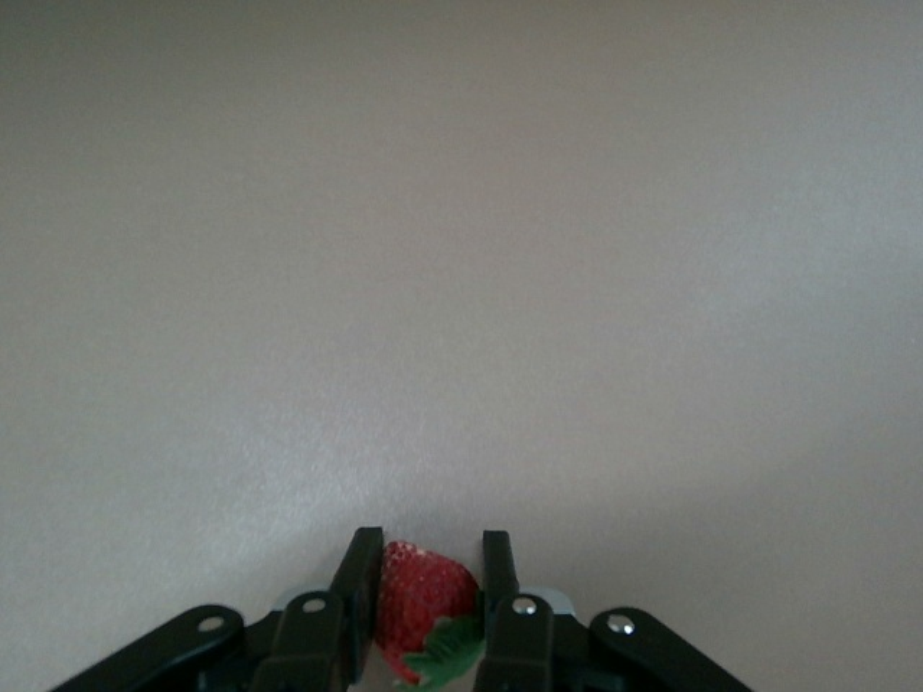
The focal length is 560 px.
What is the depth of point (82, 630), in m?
0.144
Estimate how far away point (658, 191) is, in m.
0.217
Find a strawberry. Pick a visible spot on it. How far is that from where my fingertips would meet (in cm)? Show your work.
Where the fingertips would meet: at (430, 563), depth ≈ 16.4 cm
Strawberry: at (424, 590), depth ≈ 13.6 cm
Forward = object depth - fingertip depth = 13.6 - 16.4 = -2.8 cm
Right of the fingertips ≈ 0.0 cm
Down from the fingertips ≈ -0.4 cm
Total distance = sqrt(forward^2 + right^2 + down^2) = sqrt((-2.8)^2 + 0.0^2 + (-0.4)^2) = 2.8 cm
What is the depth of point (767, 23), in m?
0.259
